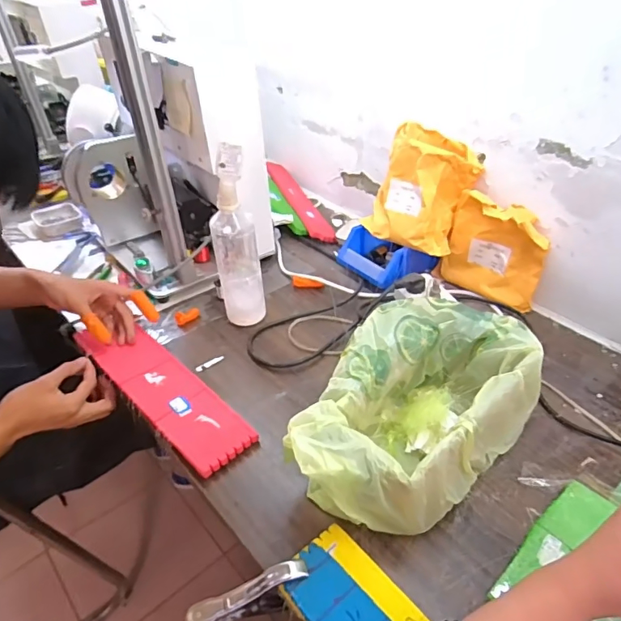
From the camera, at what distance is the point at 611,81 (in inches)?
22.20

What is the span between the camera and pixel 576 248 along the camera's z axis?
0.671 metres

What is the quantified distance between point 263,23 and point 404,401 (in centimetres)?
88.5

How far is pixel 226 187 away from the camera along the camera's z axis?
0.662 meters

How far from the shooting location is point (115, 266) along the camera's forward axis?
35.65 inches

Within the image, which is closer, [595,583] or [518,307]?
[595,583]

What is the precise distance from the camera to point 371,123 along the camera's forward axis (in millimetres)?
953

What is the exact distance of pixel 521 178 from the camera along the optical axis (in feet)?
2.276

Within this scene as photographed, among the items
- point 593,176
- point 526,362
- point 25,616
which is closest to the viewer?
point 526,362

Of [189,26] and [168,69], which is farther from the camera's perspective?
[189,26]

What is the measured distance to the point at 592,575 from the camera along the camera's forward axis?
1.035 feet

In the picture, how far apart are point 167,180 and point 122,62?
153 millimetres

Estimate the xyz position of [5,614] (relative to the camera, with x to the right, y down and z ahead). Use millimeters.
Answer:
(-670, 679, 1092)

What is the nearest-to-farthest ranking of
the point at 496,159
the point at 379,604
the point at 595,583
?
the point at 595,583, the point at 379,604, the point at 496,159

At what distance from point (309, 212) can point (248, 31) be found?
0.416m

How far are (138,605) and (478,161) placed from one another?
45.05 inches

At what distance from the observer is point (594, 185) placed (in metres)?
0.616

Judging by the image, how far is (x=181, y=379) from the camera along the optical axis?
658 millimetres

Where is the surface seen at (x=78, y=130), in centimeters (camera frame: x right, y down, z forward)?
(-49.1, -38.5, 110.4)

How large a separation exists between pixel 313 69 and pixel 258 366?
0.677 m

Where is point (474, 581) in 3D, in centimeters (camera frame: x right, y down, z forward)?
(16.1, 26.5, 43.0)

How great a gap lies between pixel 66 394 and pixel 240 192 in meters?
0.404

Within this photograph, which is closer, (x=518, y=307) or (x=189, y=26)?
(x=518, y=307)
